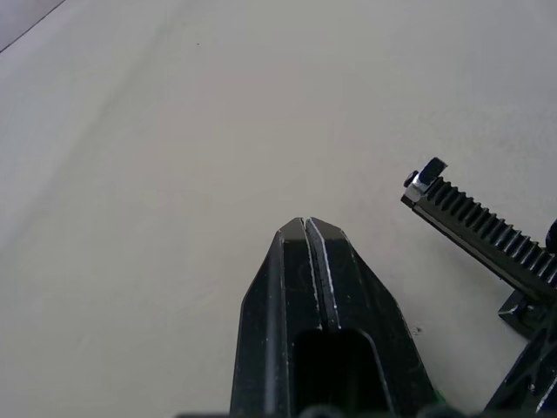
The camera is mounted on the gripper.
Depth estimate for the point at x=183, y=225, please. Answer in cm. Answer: 12.9
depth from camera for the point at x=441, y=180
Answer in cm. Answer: 10.4
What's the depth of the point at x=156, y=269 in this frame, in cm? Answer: 11.7
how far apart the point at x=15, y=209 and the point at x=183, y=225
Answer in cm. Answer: 6.4
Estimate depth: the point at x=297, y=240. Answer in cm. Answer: 7.5
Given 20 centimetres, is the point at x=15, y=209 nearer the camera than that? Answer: Yes.
